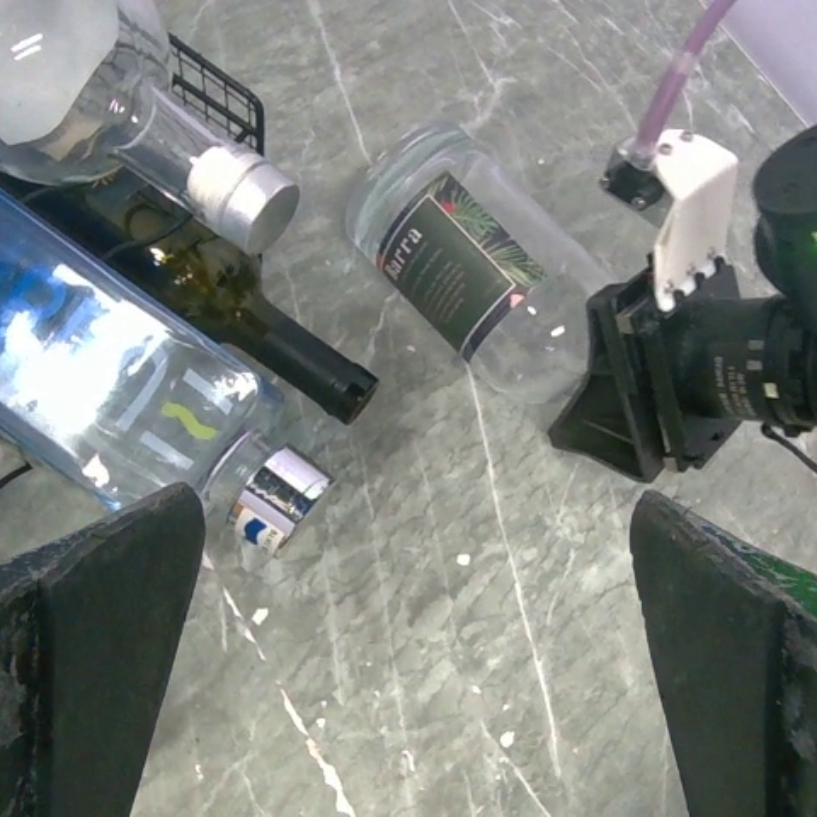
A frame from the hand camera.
The dark label @ <453, 259> has a width of 3.1 in.
Of the blue bottle @ <92, 375> and the wine bottle @ <193, 271>, the one with the larger depth is the wine bottle.
